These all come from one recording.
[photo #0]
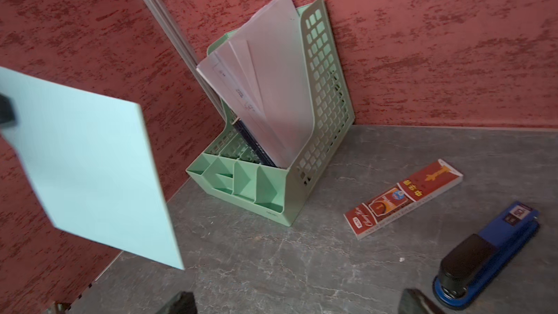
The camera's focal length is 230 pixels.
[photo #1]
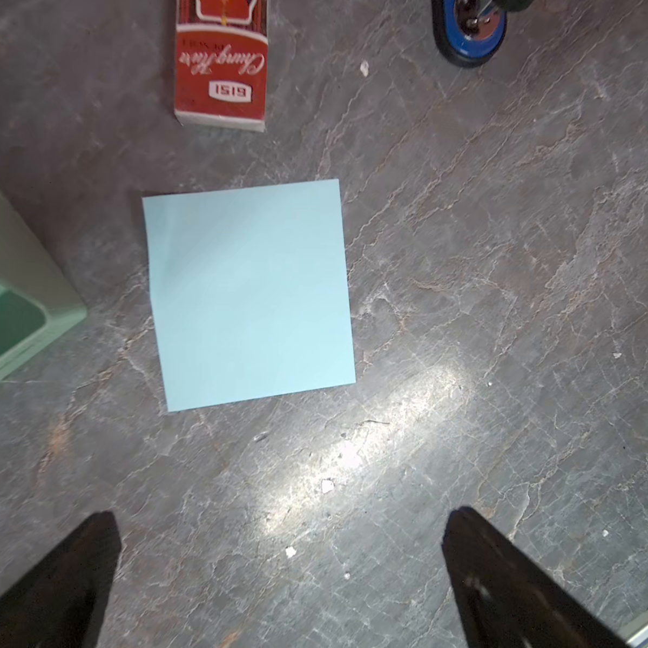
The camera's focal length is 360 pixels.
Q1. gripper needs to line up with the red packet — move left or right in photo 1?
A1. left

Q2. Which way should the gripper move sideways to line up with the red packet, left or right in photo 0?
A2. right

